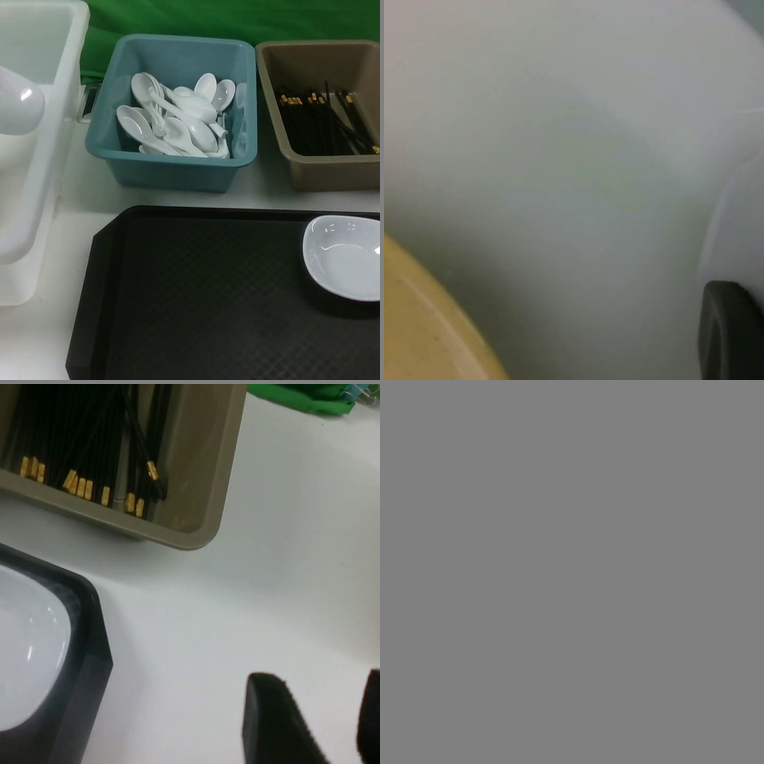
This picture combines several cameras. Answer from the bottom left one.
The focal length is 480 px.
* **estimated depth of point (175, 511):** 459 millimetres
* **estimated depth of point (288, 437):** 581 millimetres
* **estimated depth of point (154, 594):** 465 millimetres
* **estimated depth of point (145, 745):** 424 millimetres
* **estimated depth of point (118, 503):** 468 millimetres
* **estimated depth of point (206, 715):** 451 millimetres
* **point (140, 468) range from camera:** 487 millimetres
